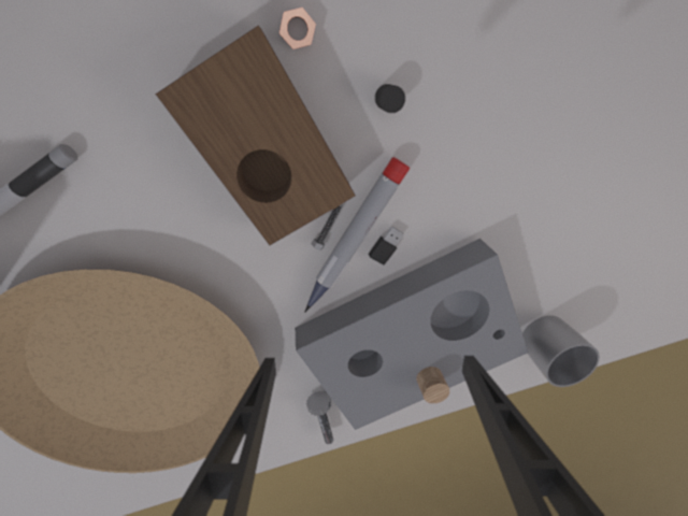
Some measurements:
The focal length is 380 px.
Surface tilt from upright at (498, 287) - 90°
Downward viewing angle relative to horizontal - 62°
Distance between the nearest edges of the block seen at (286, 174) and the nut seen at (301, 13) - 0.3 inches
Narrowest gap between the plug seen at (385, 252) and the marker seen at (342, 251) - 0.5 inches
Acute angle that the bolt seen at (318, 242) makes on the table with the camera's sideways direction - 62°
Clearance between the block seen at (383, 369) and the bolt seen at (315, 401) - 0.3 inches
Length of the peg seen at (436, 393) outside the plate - 0.8 inches
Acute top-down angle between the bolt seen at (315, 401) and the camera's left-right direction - 81°
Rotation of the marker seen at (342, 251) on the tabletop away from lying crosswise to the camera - 59°
